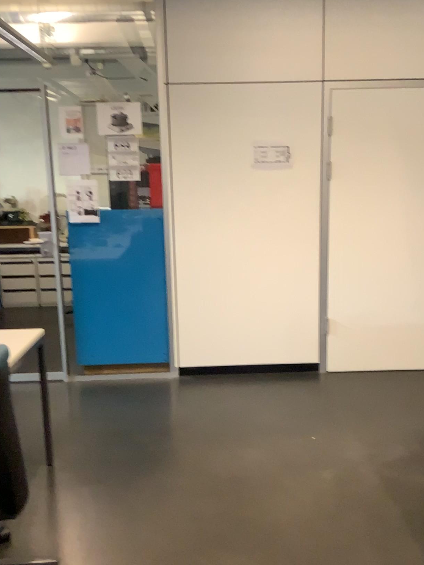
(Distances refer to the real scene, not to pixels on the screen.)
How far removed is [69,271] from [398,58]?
2.73 m

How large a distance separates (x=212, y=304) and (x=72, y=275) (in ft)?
3.40

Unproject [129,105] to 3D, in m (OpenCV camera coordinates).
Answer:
(-0.57, -1.23, 3.81)

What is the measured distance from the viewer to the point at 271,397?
3.67 m

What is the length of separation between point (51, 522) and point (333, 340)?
241cm

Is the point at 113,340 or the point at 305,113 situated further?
the point at 113,340

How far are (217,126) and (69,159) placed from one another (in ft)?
3.43

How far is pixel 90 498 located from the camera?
2564 millimetres

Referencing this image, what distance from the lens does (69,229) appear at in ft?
12.9

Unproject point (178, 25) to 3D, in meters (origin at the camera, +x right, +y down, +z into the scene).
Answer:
(-0.22, -1.71, 3.65)

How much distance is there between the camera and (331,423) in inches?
128

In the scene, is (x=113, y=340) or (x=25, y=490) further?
(x=113, y=340)

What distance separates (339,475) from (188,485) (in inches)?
29.0

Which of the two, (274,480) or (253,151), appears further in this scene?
(253,151)

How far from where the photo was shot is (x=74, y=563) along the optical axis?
216 centimetres

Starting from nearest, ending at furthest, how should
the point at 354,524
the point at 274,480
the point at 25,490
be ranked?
the point at 25,490 < the point at 354,524 < the point at 274,480

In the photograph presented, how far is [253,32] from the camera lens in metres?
3.67

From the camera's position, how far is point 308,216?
12.9ft

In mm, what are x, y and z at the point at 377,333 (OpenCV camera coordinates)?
(1242, 379, 4104)

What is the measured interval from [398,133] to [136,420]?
2617mm

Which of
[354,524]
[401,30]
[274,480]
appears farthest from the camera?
[401,30]

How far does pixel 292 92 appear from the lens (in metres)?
3.74

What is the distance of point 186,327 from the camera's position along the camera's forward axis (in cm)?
406
